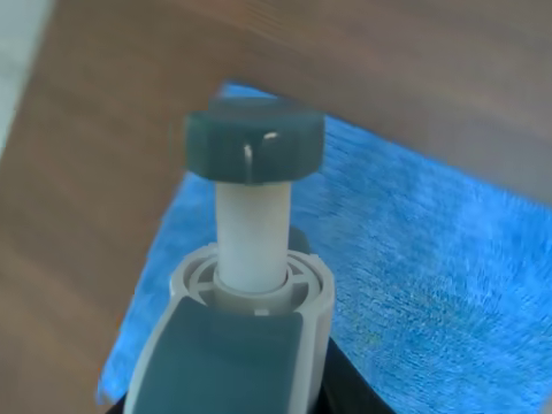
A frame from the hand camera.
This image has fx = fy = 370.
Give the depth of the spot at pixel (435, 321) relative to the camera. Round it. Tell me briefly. 0.26 m, roughly.
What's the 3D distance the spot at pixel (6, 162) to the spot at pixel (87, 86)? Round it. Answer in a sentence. I get 0.12 m.
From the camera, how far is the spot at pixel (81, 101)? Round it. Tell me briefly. Approximately 0.32 m.
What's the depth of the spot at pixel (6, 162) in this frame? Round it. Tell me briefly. Close to 0.35 m.
